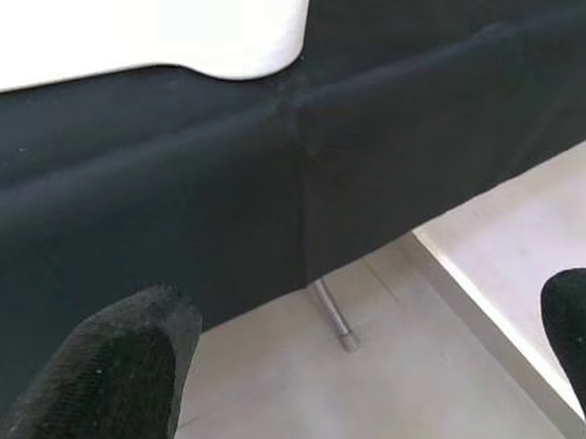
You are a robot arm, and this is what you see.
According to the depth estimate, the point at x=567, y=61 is 31.3 cm from the camera.
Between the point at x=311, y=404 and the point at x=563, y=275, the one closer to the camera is the point at x=563, y=275.
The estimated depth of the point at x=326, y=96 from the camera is 24.2 cm.
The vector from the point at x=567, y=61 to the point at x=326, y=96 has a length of 16.8 cm.
